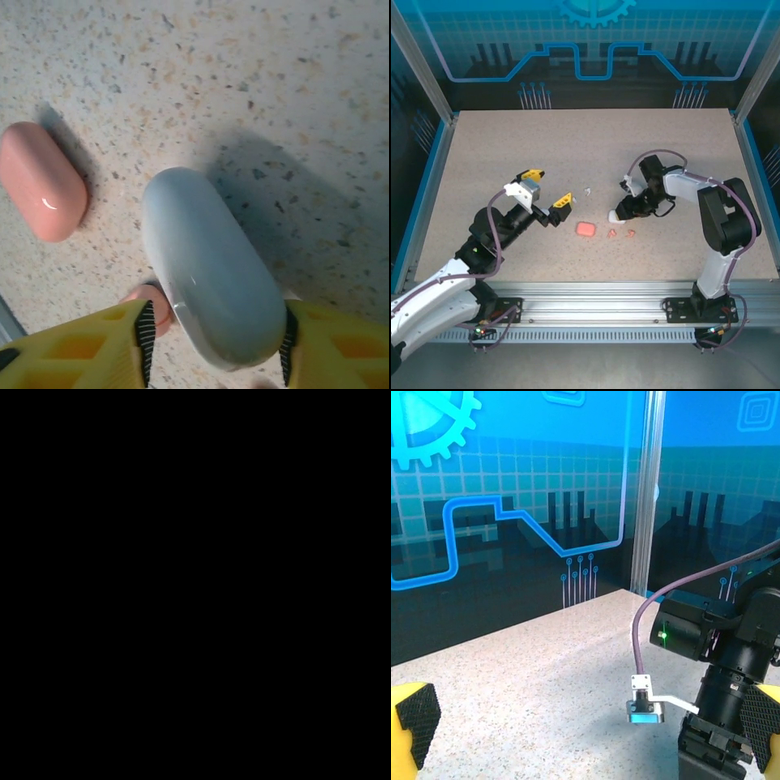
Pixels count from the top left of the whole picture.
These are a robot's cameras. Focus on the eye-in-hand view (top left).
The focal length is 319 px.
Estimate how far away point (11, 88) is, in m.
0.179
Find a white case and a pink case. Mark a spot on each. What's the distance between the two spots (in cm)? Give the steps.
White case: pixel (209, 259), depth ≈ 7.7 cm
Pink case: pixel (41, 192), depth ≈ 14.3 cm
Gap across the image ≈ 7.8 cm
Depth gap = 14.3 − 7.7 = 6.6 cm
Distance = √(gap across the image² + depth gap²) = √(7.8² + 6.6²) = 10.2 cm
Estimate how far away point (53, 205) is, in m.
0.143
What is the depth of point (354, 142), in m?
0.081
